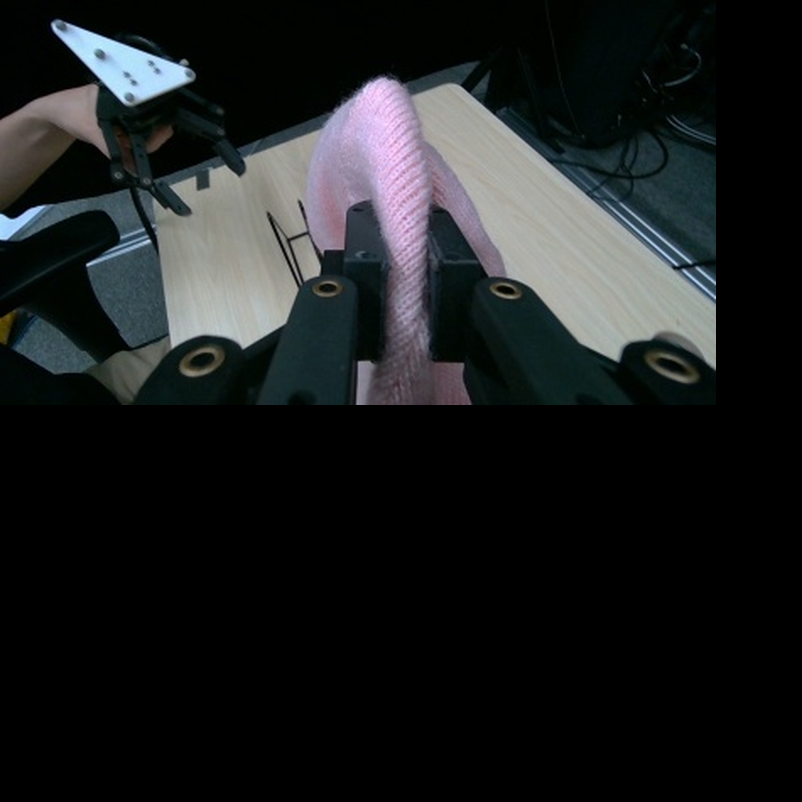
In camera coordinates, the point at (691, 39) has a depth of 1.413 m.
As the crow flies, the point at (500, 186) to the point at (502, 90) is 1.204 m.
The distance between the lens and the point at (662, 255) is 1.191 m.
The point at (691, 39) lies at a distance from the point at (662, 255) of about 0.883 m.
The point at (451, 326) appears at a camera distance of 0.077 m.
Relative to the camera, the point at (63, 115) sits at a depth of 0.341 m.
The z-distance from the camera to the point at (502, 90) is 1.590 m.
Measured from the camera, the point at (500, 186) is 0.558 m away.
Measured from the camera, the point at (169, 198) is 0.335 m away.
